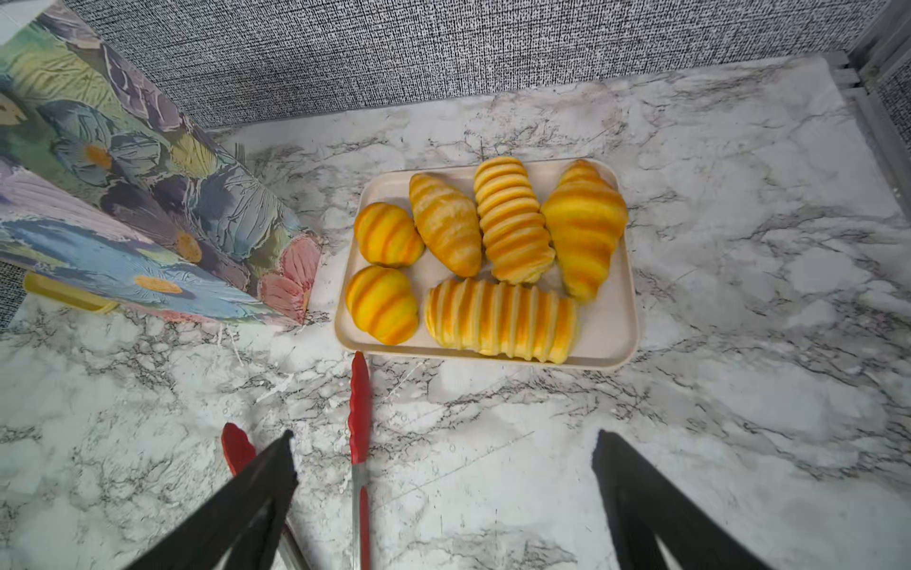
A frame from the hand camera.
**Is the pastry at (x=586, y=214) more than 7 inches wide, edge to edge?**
No

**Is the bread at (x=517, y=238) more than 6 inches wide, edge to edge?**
No

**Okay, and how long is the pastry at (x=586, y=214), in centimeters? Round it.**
It comes to about 12 centimeters.

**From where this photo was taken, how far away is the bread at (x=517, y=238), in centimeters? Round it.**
31 centimeters from the camera.

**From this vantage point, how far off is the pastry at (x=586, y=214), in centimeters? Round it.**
Its depth is about 30 centimeters.

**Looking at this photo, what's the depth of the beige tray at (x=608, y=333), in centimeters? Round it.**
Somewhere near 30 centimeters.

